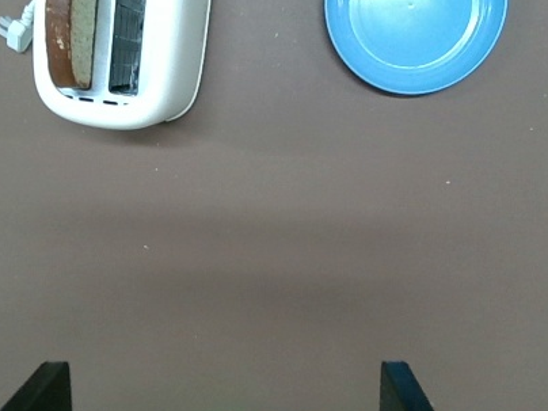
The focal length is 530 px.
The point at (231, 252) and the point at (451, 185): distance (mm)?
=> 281
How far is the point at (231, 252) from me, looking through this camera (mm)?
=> 662
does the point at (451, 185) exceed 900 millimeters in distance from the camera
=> no
